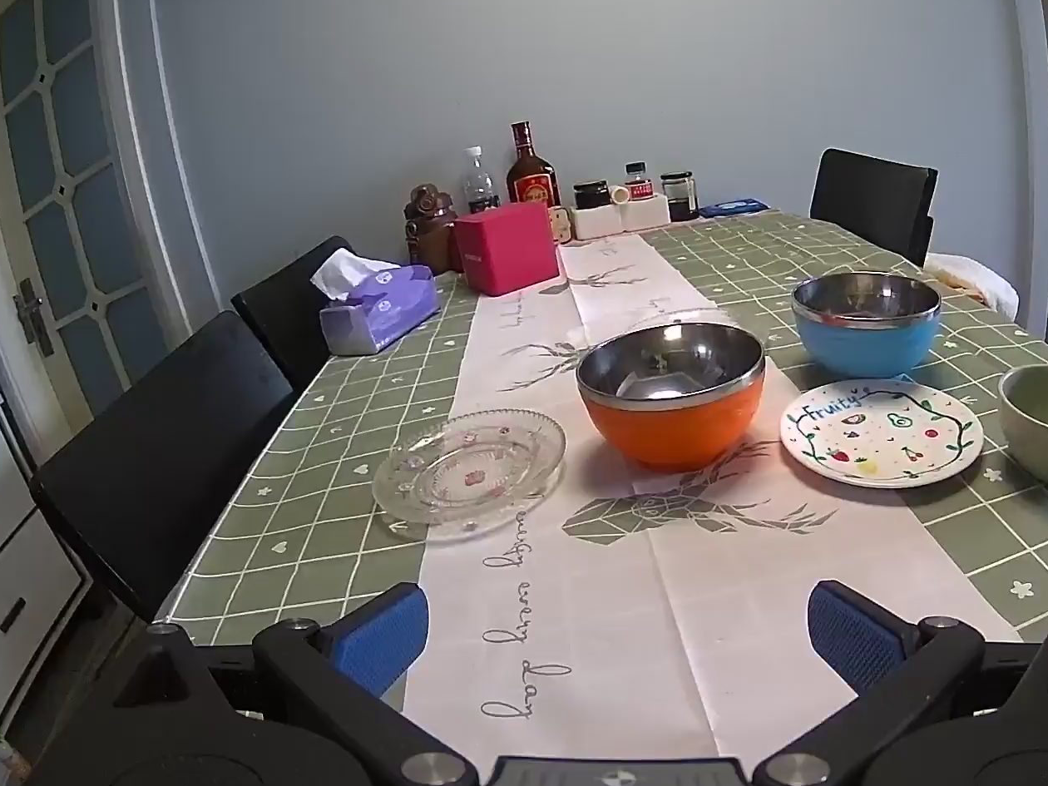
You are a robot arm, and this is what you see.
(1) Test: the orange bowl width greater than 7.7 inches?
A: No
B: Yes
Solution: A
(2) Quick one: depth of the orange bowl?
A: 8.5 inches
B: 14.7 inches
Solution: B
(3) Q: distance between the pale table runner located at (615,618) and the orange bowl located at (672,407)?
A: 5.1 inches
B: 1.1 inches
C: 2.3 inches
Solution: A
